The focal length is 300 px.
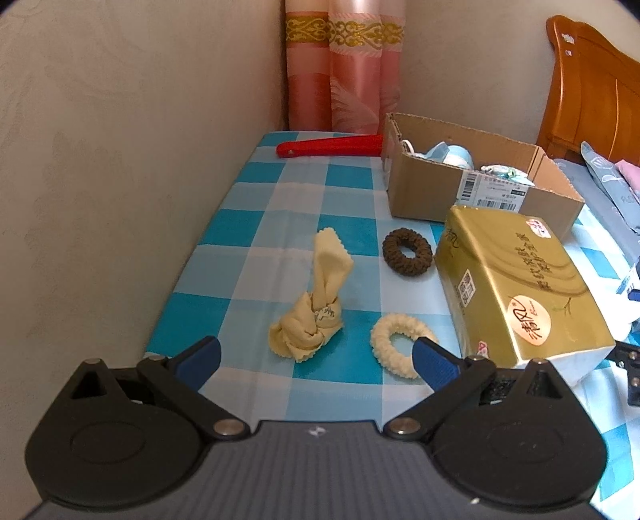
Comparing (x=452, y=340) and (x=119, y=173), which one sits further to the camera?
(x=452, y=340)

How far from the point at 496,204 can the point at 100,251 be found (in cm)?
32.4

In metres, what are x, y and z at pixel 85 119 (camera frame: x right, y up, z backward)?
(-0.120, 0.078, -0.104)

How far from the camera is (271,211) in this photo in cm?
29.4

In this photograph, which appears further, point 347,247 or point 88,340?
point 347,247

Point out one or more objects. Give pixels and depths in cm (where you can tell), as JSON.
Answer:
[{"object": "cream scrunchie", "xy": [400, 344], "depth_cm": 18.8}, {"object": "brown scrunchie", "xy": [407, 251]}, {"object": "red strip", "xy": [332, 146], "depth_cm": 38.6}, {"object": "gold tissue pack", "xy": [516, 288], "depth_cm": 14.1}, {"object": "knotted yellow cloth", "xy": [310, 320], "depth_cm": 17.6}]

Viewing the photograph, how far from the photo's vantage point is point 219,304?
21.3 centimetres

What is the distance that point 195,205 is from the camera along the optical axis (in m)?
0.25

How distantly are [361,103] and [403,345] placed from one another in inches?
17.44

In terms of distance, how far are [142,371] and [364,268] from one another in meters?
0.19

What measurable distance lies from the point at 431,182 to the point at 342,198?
100mm

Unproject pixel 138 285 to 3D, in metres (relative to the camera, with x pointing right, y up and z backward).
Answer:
(-0.121, -0.011, -0.178)

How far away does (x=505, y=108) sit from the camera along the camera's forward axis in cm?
89.1

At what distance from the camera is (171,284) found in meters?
0.22

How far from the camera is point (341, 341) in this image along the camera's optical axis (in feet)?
0.63

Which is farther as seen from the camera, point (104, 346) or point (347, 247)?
point (347, 247)

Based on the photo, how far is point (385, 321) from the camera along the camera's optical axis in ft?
0.62

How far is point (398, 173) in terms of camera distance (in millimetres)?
255
